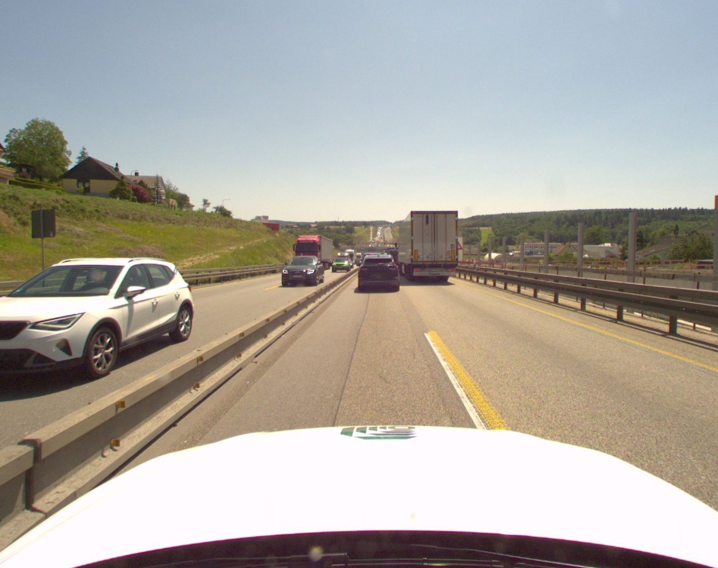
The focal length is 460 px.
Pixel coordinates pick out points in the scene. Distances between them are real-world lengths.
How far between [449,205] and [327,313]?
1466cm

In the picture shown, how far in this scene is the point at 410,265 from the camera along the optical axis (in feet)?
90.1

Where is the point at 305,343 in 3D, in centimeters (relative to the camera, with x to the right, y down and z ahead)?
(-90, 101, 809)

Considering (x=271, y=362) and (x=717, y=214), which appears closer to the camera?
(x=271, y=362)

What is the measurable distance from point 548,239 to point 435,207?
30.1 feet

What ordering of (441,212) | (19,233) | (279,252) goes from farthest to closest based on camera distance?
1. (279,252)
2. (19,233)
3. (441,212)

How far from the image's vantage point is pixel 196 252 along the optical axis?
54.6 m

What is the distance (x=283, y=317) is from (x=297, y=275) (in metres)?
15.2

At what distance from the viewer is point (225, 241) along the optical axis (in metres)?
75.6

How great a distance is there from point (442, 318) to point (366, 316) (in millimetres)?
1873

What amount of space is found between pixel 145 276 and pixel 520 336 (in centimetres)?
657

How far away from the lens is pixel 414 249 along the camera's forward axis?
24.9 m

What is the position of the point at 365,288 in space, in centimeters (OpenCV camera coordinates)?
(34, 17, 1907)

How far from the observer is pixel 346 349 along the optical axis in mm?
7498

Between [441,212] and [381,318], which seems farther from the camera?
[441,212]

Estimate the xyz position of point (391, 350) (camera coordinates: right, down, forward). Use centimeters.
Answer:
(53, 103, 732)

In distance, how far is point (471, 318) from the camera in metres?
11.0

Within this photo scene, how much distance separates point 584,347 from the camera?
7.45 m

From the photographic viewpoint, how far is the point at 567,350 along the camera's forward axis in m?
7.24

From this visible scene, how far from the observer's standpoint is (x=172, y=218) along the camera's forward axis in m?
79.9

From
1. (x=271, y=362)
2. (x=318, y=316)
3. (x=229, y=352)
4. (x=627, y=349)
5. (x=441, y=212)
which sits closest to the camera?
(x=229, y=352)

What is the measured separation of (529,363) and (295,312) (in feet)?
19.2

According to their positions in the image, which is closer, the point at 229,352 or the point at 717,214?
the point at 229,352
